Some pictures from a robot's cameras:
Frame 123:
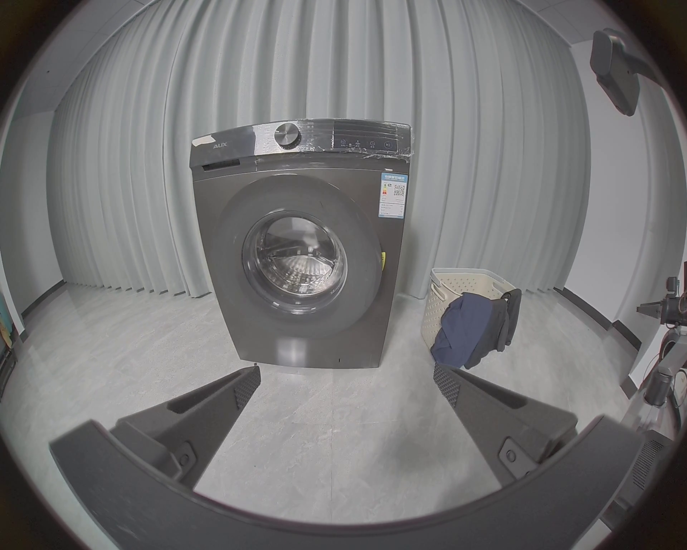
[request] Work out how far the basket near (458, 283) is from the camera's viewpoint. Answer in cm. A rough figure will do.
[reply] approximately 85 centimeters
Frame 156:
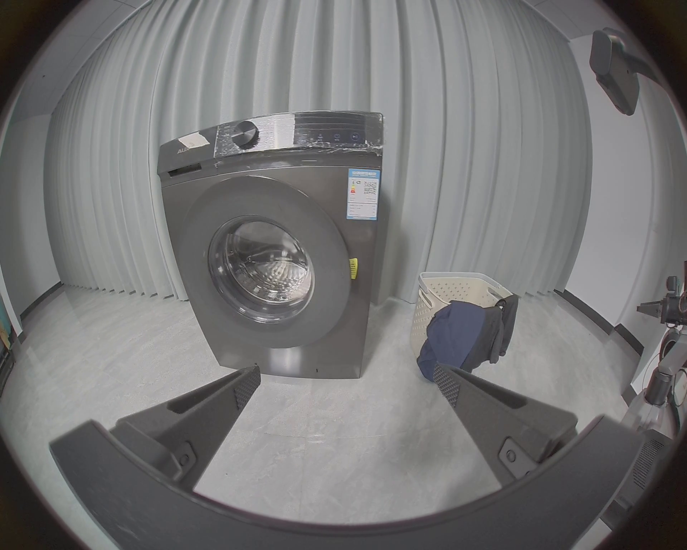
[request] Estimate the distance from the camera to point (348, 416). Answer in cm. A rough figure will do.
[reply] approximately 54 centimeters
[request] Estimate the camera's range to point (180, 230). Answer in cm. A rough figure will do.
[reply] approximately 41 centimeters
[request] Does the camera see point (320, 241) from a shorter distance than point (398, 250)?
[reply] yes
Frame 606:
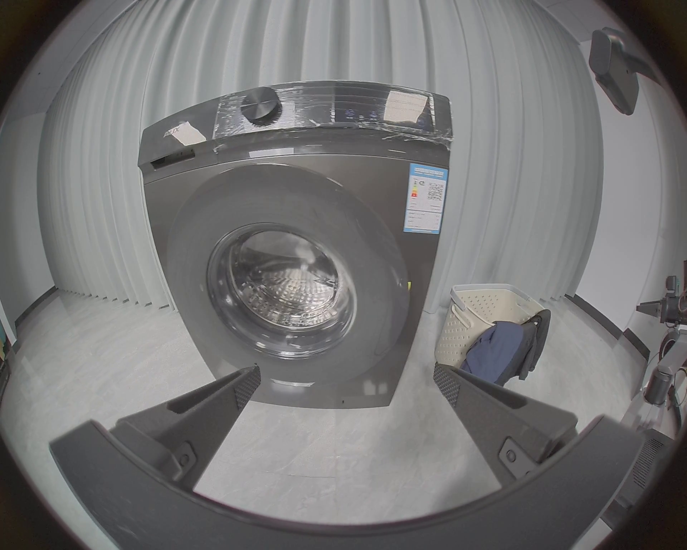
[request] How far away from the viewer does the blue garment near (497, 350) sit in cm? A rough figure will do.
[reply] approximately 44 centimeters
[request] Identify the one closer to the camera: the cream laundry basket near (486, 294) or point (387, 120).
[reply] point (387, 120)
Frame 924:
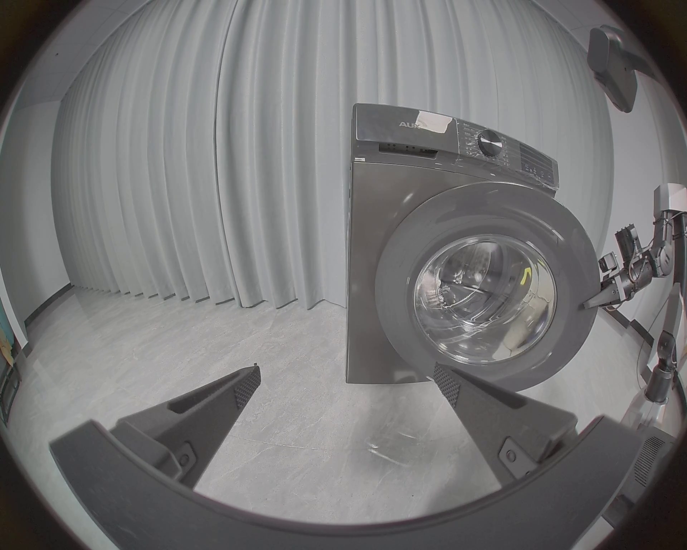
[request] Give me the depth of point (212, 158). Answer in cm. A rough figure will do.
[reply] approximately 70 centimeters
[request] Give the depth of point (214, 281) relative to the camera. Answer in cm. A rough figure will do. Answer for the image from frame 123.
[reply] approximately 54 centimeters
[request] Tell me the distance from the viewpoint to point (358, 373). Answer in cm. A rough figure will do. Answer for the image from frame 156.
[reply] approximately 65 centimeters
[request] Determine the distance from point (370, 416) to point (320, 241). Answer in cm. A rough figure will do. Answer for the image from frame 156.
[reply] approximately 59 centimeters
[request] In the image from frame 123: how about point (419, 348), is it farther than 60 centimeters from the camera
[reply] yes
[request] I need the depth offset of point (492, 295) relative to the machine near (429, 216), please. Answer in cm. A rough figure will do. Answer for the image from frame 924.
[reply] approximately 12 centimeters
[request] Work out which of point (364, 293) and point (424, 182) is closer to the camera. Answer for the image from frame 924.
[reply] point (424, 182)
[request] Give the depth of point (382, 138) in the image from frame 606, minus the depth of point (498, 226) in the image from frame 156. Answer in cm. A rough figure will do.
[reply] -73 centimeters
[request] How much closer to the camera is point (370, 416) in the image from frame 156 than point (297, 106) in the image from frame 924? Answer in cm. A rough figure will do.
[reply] 9 centimeters
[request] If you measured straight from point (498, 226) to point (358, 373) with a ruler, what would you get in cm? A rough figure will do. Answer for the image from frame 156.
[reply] approximately 121 centimeters
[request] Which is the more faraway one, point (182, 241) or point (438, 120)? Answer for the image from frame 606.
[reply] point (182, 241)
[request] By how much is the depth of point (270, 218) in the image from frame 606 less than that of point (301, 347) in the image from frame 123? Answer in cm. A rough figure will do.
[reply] 39 centimeters
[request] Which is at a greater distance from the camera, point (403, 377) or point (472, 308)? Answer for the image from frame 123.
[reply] point (403, 377)
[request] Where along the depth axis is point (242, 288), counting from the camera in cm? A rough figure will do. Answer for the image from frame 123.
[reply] approximately 52 centimeters
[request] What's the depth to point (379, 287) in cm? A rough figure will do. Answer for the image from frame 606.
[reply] approximately 30 centimeters
